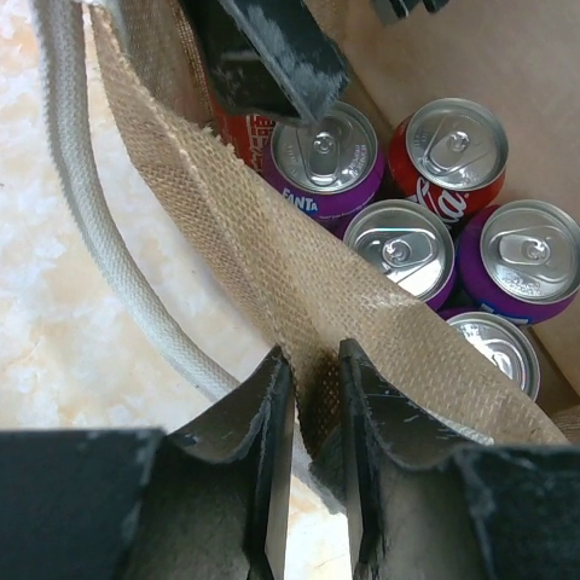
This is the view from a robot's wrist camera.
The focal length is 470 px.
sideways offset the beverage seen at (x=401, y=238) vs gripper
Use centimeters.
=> 4.0 centimeters right
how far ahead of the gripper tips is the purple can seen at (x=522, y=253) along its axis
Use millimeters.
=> 81 millimeters
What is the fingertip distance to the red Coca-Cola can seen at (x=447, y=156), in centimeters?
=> 14.1 centimeters
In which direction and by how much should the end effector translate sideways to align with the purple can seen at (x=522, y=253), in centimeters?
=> 9.9 centimeters right
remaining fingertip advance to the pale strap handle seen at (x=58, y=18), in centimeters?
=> 3.9 centimeters
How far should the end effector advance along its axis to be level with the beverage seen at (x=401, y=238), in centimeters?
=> 8.5 centimeters
